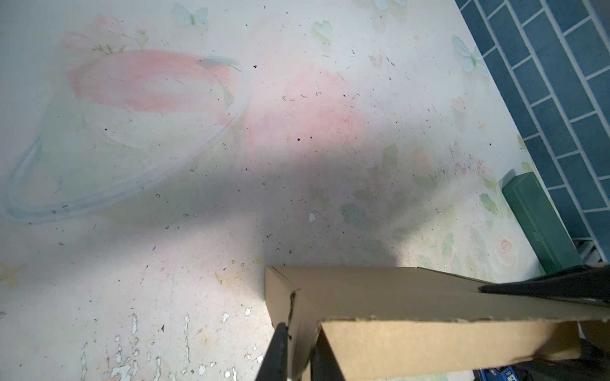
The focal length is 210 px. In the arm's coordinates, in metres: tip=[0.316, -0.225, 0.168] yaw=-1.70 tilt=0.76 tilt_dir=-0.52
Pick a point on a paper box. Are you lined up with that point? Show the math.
Paper box: pixel (405, 322)
Where the gripper would land if lowered straight down: (294, 332)
Offset right in the image ≈ 0.044 m
Offset up in the image ≈ 0.005 m
Image right, in the arm's axes = (cos(yaw), sin(yaw)) = (cos(-1.70), sin(-1.70)) = (-0.129, -0.992)
Image up, in the arm's axes = (-sin(yaw), cos(yaw)) = (0.992, -0.129)
Move = offset right × image right + offset up × image up = 0.044 × (-0.129, -0.992) + 0.005 × (0.992, -0.129) = (-0.001, -0.044) m
Goal = tip + move = (0.316, -0.225) + (-0.001, -0.044) = (0.315, -0.269) m
Length of the move = √((-0.001)² + (-0.044)²) = 0.044 m
Lined up (within 0.02 m)? 0.044 ≥ 0.02, so no
